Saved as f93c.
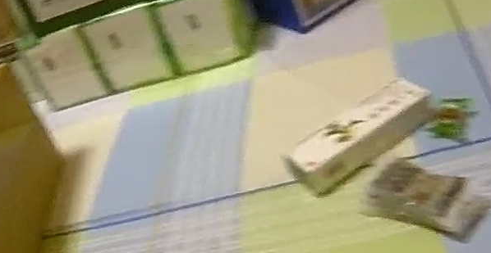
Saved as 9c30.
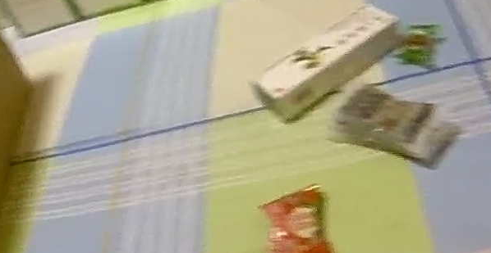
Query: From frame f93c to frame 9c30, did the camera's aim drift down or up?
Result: down
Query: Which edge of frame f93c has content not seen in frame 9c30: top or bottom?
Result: top
